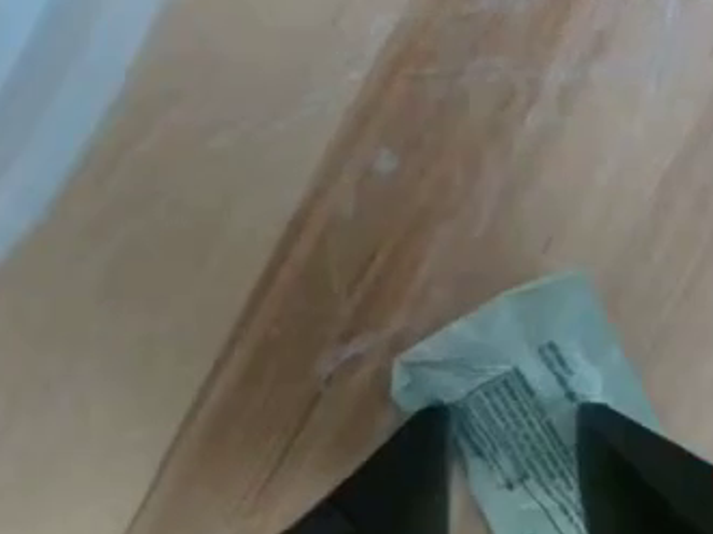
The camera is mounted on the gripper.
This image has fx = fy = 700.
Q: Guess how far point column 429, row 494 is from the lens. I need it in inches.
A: 3.0 in
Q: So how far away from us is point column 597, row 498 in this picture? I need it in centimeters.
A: 8.9 cm
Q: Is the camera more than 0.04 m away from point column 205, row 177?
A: yes
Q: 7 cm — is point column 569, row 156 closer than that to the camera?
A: no
